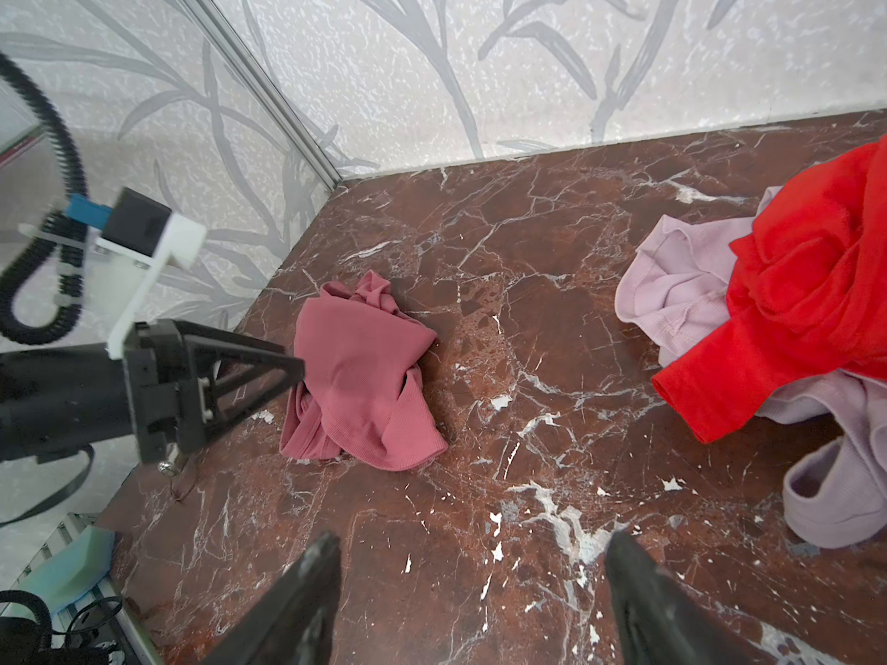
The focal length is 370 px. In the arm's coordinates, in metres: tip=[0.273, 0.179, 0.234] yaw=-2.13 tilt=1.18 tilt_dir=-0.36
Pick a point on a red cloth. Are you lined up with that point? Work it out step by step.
Red cloth: at (872, 285)
Spot straight below the gripper: (601, 610)
Offset right in the image ≈ 0.187 m
Offset up in the image ≈ 0.127 m
Image right, in the arm's axes = (cos(yaw), sin(yaw)) = (cos(-2.13), sin(-2.13)) = (-0.531, -0.848)
Image up, in the arm's axes = (-sin(yaw), cos(yaw)) = (0.848, -0.531)
Move = offset right · image right + offset up · image up = 0.187 · (-0.531, -0.848) + 0.127 · (0.848, -0.531) = (0.008, -0.226) m
New position = tip + move = (0.273, 0.179) + (0.008, -0.226) = (0.281, -0.047) m
Distance to move = √(0.008² + (-0.226)²) = 0.226 m
Lined up (within 0.02 m)? 0.226 ≥ 0.02, so no
